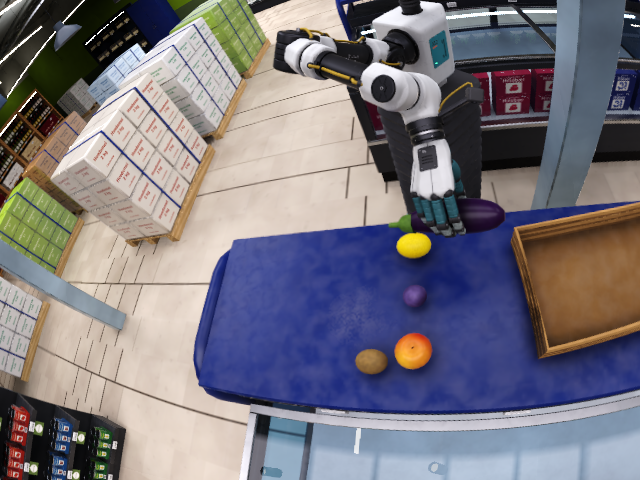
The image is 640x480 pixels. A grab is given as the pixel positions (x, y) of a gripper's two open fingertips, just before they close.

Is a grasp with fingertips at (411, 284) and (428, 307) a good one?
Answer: Yes

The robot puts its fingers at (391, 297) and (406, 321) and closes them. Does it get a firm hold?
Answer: No

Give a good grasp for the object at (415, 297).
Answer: [[399, 303], [431, 293]]

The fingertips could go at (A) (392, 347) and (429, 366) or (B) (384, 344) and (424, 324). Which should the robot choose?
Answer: A

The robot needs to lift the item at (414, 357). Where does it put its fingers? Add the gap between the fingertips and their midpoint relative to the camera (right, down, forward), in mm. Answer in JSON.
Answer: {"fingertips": [[393, 362], [434, 341]], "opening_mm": 90, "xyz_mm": [182, 218, 589]}

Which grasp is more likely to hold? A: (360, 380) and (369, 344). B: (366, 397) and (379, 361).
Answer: A

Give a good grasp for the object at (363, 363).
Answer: [[371, 379], [373, 346]]

